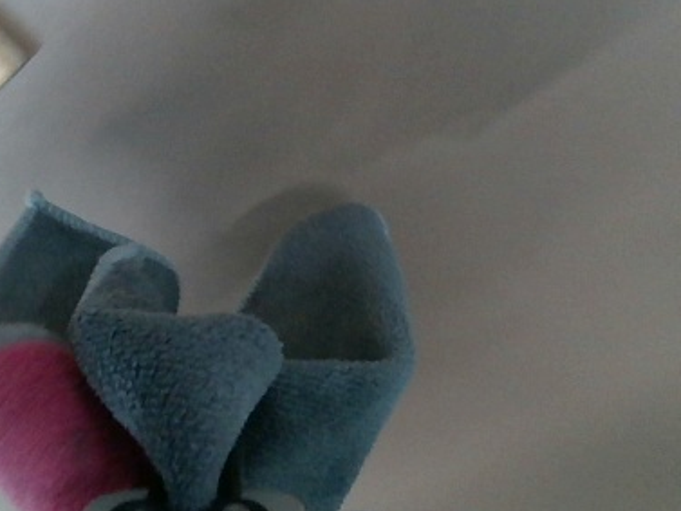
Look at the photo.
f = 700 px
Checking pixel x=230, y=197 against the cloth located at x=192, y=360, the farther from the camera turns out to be pixel x=230, y=197.
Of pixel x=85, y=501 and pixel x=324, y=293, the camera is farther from pixel x=324, y=293.
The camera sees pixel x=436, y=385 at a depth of 446mm.
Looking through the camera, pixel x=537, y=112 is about 333mm away.
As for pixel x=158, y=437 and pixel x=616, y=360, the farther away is pixel x=616, y=360.
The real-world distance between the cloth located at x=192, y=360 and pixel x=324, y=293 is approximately 91mm.
